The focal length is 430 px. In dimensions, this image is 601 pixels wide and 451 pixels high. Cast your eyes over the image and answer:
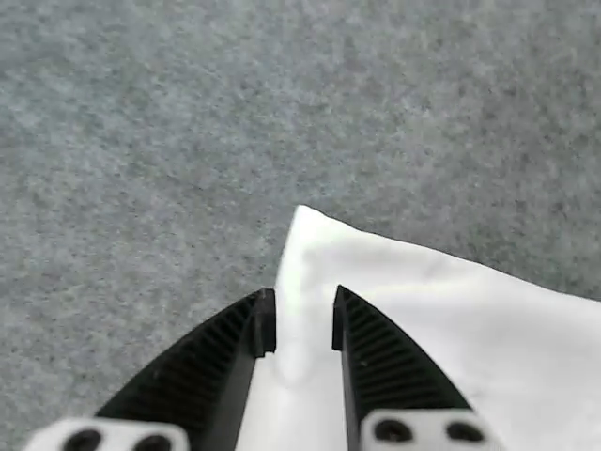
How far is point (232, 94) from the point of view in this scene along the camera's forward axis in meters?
0.166

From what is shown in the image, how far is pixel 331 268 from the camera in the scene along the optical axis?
0.569ft

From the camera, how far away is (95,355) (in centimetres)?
18.1

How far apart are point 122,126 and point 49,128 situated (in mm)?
28

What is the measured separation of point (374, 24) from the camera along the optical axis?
0.165 meters

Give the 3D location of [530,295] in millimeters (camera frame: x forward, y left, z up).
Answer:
(175, -97, -30)

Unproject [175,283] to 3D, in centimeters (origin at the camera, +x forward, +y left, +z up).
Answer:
(17.8, 4.8, -2.5)

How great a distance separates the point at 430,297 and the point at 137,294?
0.120 metres

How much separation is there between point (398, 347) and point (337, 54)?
0.115 metres

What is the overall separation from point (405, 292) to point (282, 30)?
0.372 ft

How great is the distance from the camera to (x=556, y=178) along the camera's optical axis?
181 millimetres

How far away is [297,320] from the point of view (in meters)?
0.175

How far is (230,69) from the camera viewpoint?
16.5 centimetres

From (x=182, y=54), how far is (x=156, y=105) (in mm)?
22

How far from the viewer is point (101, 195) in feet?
0.558

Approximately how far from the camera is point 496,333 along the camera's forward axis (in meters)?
0.176

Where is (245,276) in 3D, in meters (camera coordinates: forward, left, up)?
(0.179, 0.019, -0.023)

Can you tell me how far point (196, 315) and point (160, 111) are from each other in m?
0.084
